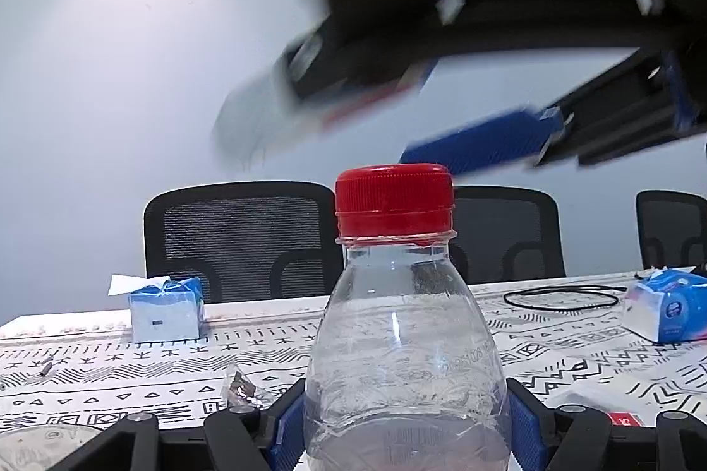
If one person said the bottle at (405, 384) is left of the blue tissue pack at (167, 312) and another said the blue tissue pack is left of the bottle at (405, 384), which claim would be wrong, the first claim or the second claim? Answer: The first claim
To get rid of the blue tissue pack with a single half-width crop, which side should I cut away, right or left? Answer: Left
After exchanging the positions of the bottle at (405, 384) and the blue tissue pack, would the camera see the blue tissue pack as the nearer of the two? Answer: Yes
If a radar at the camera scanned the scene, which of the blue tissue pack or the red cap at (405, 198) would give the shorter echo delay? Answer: The red cap
